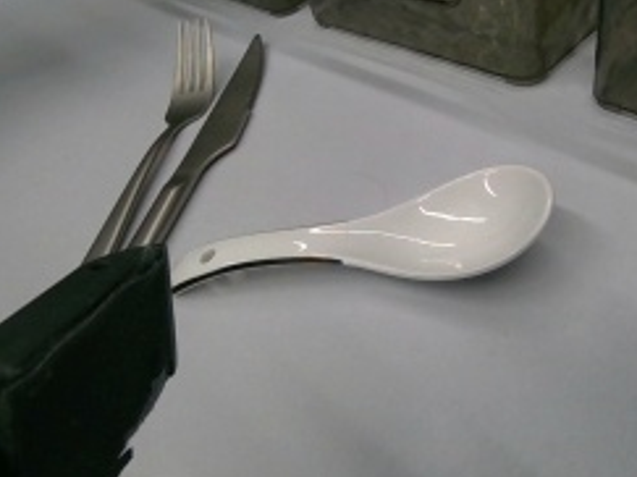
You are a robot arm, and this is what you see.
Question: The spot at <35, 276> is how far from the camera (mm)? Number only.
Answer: 240

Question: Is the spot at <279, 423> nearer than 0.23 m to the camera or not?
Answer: Yes.

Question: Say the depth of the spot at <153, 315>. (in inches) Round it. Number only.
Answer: 3

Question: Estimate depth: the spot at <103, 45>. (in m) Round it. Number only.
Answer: 0.38

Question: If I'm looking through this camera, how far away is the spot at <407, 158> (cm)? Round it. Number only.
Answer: 22

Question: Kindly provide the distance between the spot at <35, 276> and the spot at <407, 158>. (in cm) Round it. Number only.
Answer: 15

